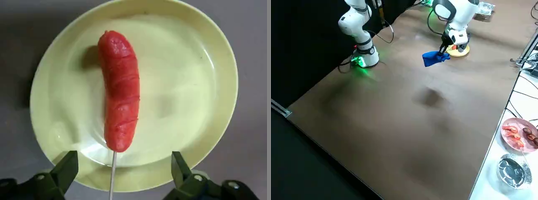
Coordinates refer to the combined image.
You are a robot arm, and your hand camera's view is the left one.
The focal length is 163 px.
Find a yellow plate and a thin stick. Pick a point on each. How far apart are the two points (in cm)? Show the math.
Yellow plate: at (175, 91), depth ~ 16.1 cm
Thin stick: at (113, 175), depth ~ 15.7 cm
Gap across the image ~ 10.2 cm
Depth gap = 16.1 - 15.7 = 0.4 cm
Straight-line distance = sqrt(gap across the image**2 + depth gap**2) = sqrt(10.2**2 + 0.4**2) = 10.2 cm
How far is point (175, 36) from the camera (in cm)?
13.9
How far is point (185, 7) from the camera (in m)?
0.116
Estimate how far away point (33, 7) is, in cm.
11.1
